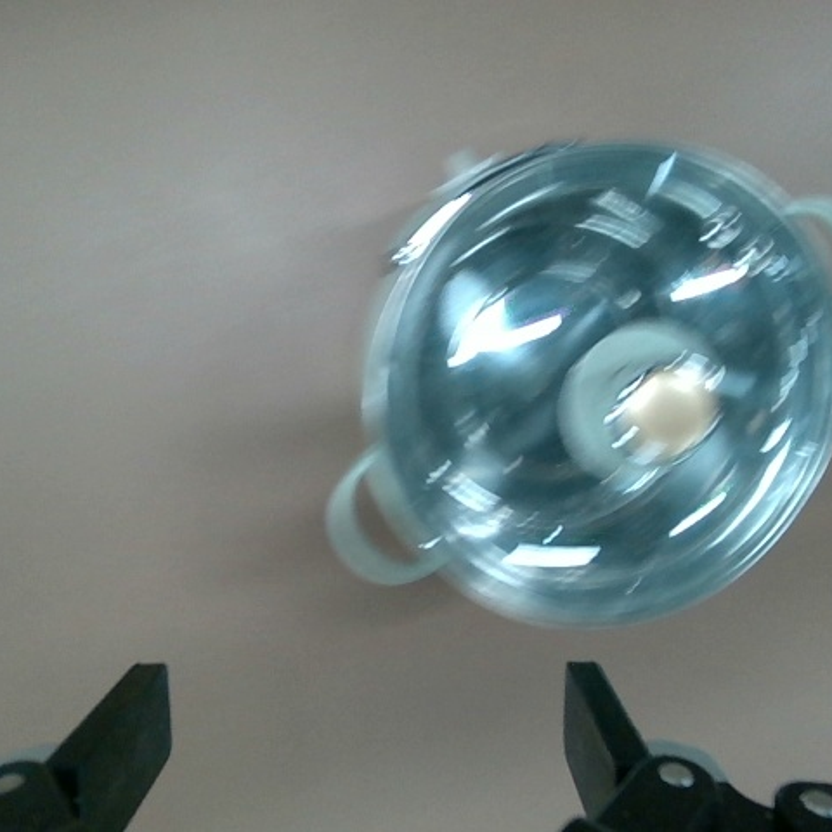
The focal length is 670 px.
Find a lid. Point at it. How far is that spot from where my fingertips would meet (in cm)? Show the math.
Where the fingertips would meet: at (368, 677), depth ≈ 16.4 cm
Lid: at (604, 394), depth ≈ 33.4 cm
Ahead = object depth - fingertip depth = 33.4 - 16.4 = 17.0 cm
Right of the fingertips ≈ 10.6 cm
Down from the fingertips ≈ -7.7 cm
Total distance = √(ahead² + right² + down²) = √(17.0² + 10.6² + (-7.7)²) = 21.5 cm
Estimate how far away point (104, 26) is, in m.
0.40
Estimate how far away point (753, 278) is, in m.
0.34
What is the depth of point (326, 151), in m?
0.43
